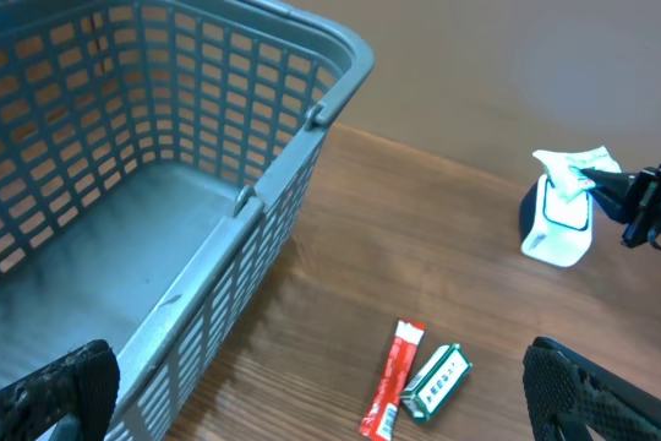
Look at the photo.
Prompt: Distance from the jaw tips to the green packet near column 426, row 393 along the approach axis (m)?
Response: 0.225

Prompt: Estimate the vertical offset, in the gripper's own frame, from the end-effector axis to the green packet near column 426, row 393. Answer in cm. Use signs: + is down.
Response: 27.6

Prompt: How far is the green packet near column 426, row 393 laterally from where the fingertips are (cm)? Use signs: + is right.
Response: 11.0

